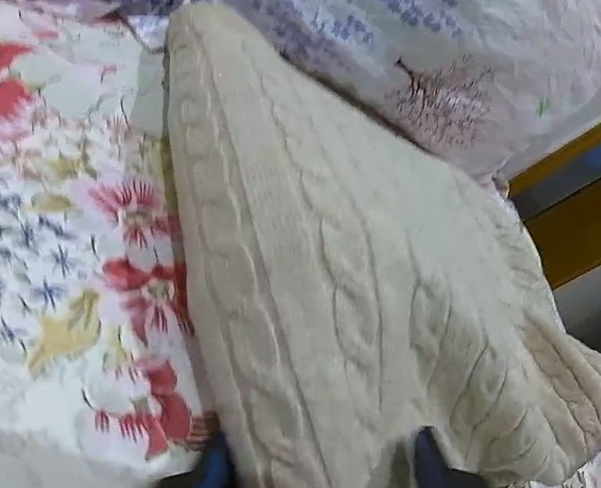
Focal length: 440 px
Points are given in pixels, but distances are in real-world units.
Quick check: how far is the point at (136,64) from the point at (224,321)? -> Approx. 15.5 centimeters.
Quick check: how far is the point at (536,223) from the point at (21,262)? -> Approx. 189.1 centimeters.
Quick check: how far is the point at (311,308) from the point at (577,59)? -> Approx. 40.6 centimeters.
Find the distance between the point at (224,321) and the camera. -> Approx. 11.7 centimeters.
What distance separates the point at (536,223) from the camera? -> Approx. 166.6 centimeters.
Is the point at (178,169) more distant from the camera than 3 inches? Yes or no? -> Yes.
